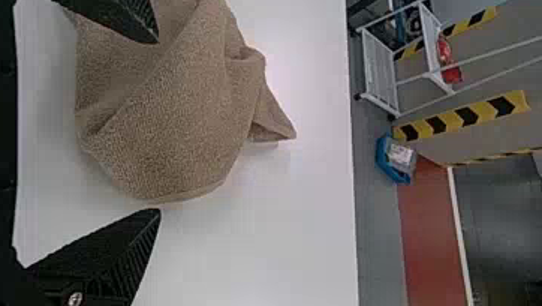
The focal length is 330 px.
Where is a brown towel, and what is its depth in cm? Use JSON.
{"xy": [177, 99], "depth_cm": 25.5}
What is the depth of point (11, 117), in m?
0.098
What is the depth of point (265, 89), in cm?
35.6
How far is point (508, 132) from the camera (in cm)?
208.0
